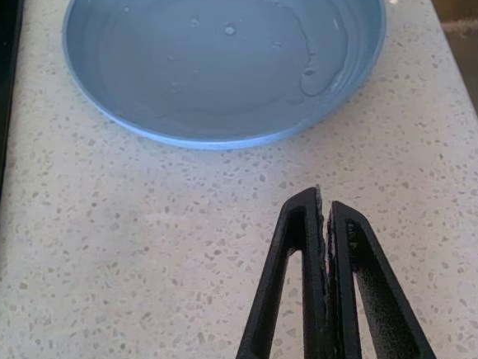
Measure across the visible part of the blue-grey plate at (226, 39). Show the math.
True size ≈ 20.1 cm
Endpoints: (63, 39), (383, 39)
Size in the image = 383 − 63 = 320 px
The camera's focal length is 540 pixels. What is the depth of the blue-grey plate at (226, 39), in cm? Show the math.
Distance = focal length × true size ÷ size in the image = 540 × 20.1 ÷ 320 = 33.9 cm
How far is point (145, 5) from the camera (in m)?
0.38
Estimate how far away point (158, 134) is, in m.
0.30
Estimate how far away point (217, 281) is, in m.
0.29
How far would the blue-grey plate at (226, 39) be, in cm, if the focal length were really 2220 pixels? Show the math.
Distance = focal length × true size ÷ size in the image = 2220 × 20.1 ÷ 320 = 139.4 cm
